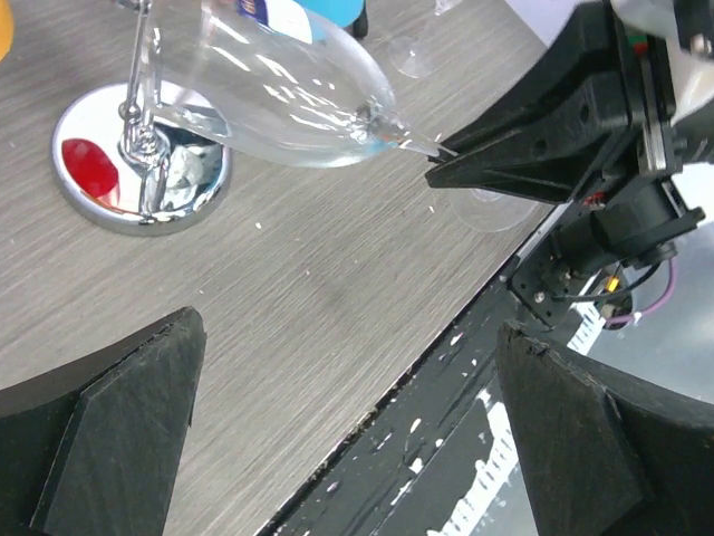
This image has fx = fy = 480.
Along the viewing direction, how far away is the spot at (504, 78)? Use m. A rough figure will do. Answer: 0.63 m from the camera.
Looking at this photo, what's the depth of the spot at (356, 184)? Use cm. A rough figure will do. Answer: Somewhere near 50 cm.
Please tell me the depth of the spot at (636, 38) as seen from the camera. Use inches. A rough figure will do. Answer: I'd estimate 7 in.
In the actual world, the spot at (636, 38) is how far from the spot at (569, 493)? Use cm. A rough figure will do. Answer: It comes to 16 cm.
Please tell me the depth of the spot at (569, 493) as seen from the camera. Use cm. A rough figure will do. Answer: Depth: 10 cm.
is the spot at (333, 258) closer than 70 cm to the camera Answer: Yes.
